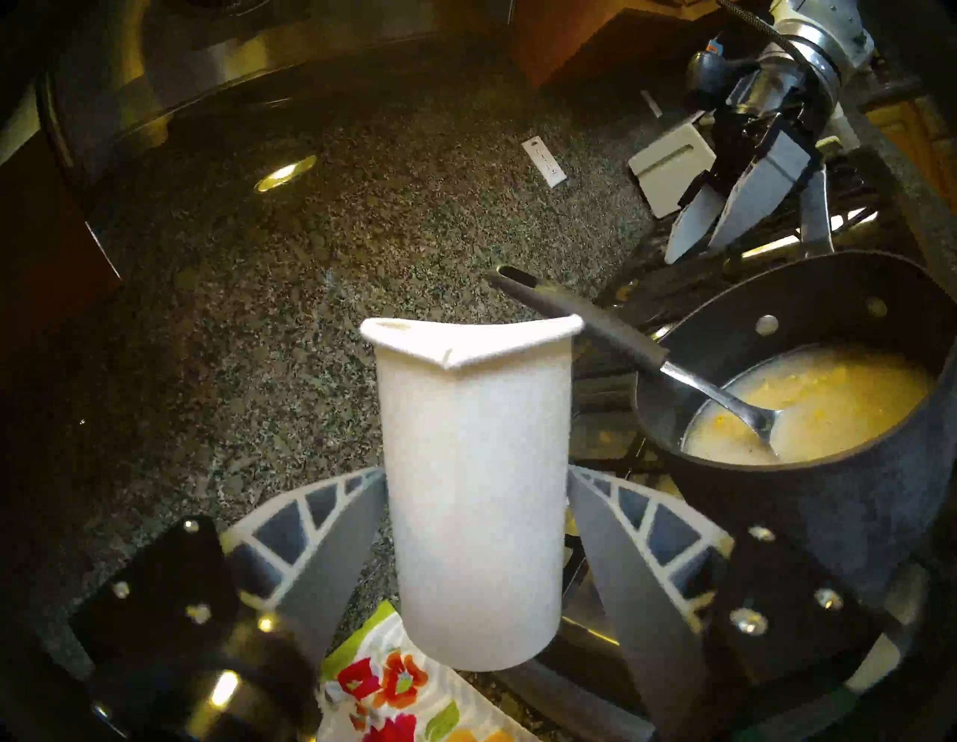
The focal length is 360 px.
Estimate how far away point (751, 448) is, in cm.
17.4
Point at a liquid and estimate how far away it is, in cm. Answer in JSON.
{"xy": [833, 407], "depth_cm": 15.5}
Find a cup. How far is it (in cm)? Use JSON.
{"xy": [473, 492], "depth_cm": 8.9}
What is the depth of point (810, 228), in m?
0.20
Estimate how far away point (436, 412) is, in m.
0.08
